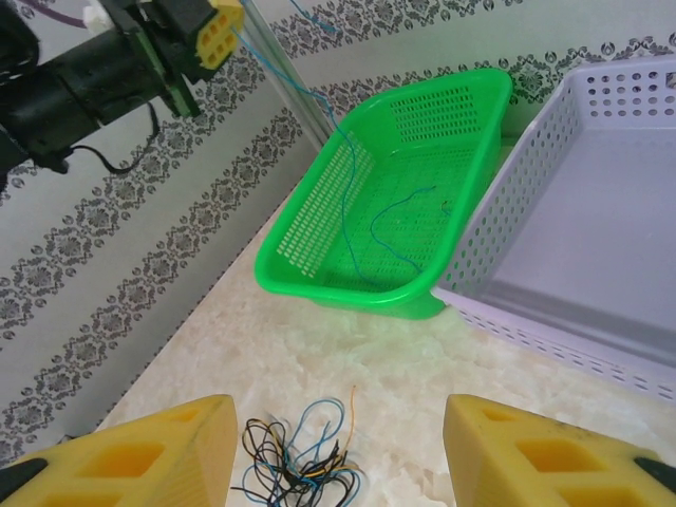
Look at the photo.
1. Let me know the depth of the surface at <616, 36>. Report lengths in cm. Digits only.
43.3
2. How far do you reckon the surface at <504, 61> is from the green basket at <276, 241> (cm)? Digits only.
37.5
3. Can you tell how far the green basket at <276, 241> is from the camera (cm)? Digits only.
55.1
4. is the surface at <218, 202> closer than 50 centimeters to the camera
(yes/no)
No.
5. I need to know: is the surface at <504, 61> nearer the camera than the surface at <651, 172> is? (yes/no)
No.
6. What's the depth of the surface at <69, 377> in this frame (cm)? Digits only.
66.7
